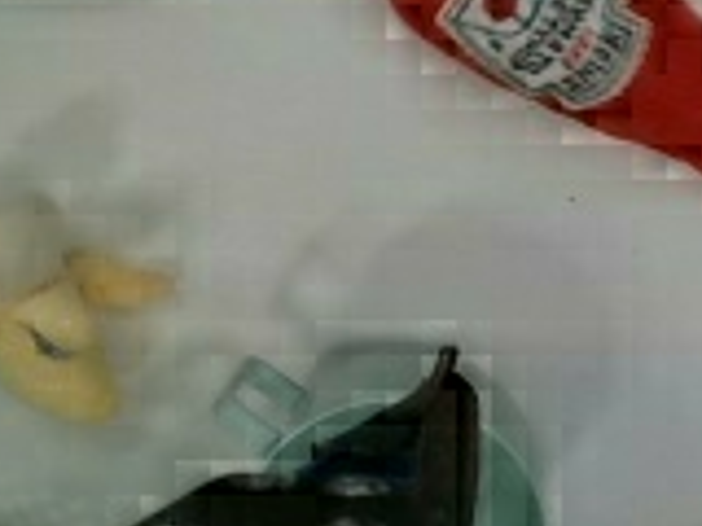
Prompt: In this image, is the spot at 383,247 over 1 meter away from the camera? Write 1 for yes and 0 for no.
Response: 0

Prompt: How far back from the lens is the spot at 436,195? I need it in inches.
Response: 21.4 inches

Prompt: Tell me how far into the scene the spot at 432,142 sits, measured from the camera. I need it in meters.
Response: 0.542 meters

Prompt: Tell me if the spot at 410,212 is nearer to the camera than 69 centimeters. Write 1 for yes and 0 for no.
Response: 1

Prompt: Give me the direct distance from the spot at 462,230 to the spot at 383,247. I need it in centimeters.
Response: 3.2 centimeters

